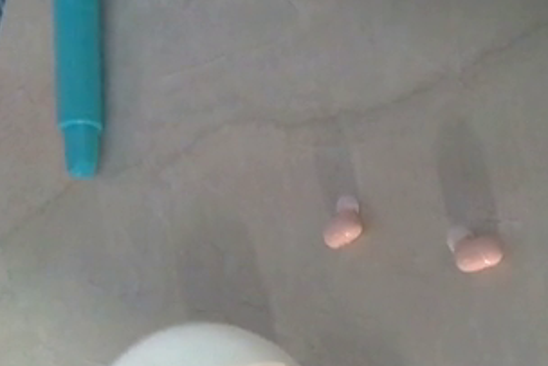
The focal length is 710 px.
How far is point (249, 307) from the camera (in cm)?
41.1
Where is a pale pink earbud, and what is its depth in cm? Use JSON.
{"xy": [478, 251], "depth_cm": 31.4}
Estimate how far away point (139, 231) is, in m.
0.482
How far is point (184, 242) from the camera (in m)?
0.452
